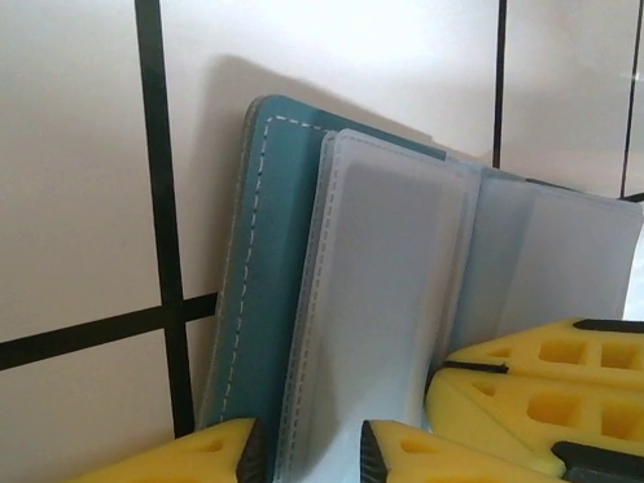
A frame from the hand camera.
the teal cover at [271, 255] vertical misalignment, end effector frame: 3 centimetres up
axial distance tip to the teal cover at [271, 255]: 1 centimetre
